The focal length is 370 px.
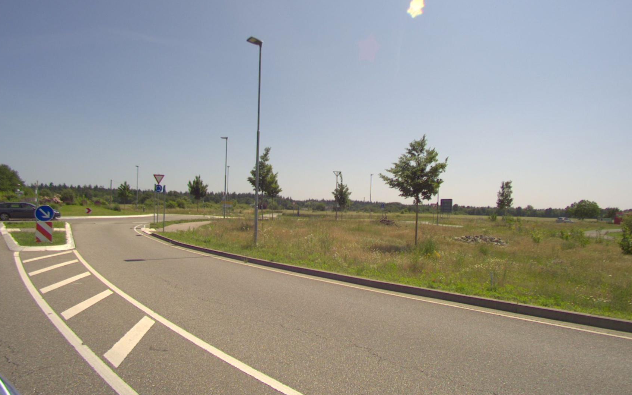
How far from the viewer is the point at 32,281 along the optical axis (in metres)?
7.52

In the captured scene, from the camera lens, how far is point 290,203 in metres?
47.2

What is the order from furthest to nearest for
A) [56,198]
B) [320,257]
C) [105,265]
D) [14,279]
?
[56,198] → [320,257] → [105,265] → [14,279]

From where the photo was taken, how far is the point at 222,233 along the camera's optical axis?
18.6 meters

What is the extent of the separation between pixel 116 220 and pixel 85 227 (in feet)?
31.4

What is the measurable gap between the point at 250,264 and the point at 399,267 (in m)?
4.65

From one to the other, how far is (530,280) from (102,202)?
47.3m

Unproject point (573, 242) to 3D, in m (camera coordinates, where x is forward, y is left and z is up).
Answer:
(20.38, -13.67, -2.34)

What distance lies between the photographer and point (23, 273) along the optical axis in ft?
27.4

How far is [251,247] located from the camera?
14329 millimetres

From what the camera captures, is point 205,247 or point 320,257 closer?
point 320,257

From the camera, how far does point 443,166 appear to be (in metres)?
14.8

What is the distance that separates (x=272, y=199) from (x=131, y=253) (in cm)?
2433

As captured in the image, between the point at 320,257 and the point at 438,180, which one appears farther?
the point at 438,180

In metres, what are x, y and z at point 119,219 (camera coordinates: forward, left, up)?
(36.36, 19.67, -2.11)

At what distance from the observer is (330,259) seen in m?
11.5

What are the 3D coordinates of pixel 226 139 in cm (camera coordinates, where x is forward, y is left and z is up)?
(3581, 868, 543)

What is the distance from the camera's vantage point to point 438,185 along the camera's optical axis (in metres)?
14.0

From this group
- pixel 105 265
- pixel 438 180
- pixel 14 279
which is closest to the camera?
pixel 14 279

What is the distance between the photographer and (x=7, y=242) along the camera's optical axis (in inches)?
576

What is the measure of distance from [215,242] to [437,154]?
33.5ft

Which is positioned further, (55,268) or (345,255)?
(345,255)

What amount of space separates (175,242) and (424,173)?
39.0 ft
